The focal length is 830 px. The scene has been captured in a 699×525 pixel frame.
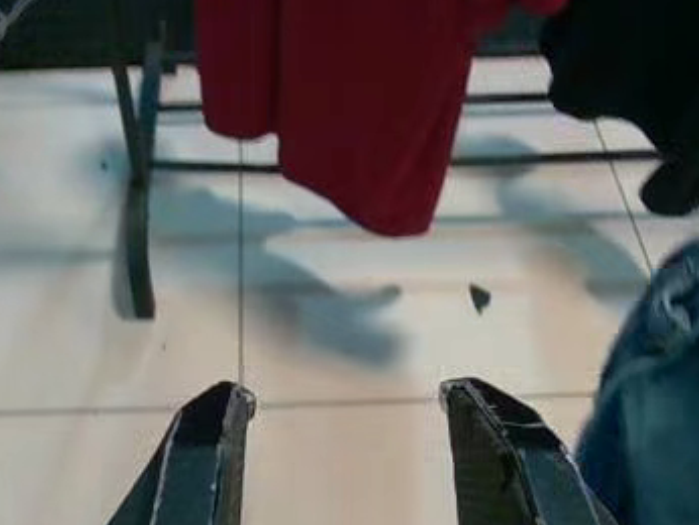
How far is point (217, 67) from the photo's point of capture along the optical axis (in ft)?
2.911

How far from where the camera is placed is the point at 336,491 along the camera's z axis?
88.9cm

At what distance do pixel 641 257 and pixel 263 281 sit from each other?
49.8 cm

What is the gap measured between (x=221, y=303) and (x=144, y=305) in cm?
9.7

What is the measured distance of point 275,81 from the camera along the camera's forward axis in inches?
34.46

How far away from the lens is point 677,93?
90.9 centimetres

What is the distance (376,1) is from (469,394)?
2.204ft

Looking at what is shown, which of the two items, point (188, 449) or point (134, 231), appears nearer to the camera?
point (188, 449)

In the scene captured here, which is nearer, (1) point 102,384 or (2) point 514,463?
(2) point 514,463

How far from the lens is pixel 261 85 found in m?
0.876

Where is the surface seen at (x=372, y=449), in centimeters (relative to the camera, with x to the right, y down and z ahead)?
(2.6, 20.9, 91.8)

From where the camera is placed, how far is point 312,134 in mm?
873

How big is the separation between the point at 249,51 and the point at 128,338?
38.0 cm

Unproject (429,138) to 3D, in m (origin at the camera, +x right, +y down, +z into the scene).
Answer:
(0.076, -0.118, 0.809)

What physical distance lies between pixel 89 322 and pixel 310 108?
397 mm

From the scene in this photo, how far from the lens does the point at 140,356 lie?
982 mm

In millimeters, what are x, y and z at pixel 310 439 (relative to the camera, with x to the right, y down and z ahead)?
(-44, 199, 923)

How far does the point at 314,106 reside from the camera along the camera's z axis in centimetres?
84.6

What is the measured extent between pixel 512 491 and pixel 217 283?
986 mm

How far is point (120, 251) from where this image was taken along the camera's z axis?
1083mm
